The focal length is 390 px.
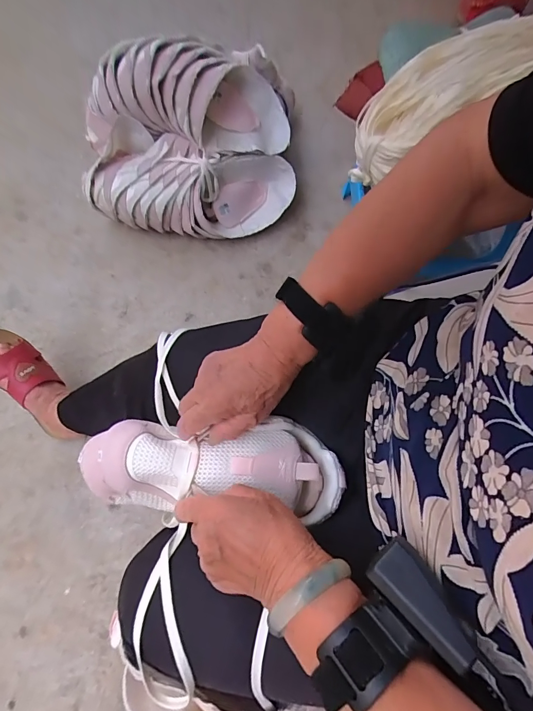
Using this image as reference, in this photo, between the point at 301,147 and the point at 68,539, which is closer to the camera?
the point at 68,539

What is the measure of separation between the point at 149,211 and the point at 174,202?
0.193 feet

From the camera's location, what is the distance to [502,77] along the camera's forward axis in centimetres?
54.9

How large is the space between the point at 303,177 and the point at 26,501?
92.3 cm

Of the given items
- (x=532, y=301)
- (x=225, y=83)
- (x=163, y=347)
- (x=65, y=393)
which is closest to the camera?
(x=532, y=301)

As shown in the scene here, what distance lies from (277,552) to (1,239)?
96.8 centimetres

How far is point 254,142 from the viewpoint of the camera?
78.6 cm

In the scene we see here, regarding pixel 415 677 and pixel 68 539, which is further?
pixel 68 539

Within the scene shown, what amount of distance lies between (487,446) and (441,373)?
93mm

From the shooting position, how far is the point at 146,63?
715 mm

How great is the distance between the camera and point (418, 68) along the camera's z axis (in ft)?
1.854

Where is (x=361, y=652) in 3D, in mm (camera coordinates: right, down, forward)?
(54, 168, 219)

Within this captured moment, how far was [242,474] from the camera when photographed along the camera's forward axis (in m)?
0.349

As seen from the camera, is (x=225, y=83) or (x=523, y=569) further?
(x=225, y=83)

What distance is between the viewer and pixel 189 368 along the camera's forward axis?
0.430 meters

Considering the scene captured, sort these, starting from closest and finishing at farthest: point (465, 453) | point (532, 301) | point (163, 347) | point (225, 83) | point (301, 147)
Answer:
point (532, 301) → point (465, 453) → point (163, 347) → point (225, 83) → point (301, 147)

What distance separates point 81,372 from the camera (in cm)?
78.2

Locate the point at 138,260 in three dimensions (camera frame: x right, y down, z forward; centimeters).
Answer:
(-29.1, -21.6, 88.1)

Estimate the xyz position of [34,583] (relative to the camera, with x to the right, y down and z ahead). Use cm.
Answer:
(-39.6, 39.0, 66.2)

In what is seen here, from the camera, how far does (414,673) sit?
218 millimetres

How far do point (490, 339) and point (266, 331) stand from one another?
0.170 meters

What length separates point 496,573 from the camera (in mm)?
196

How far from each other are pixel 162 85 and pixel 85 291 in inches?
17.17
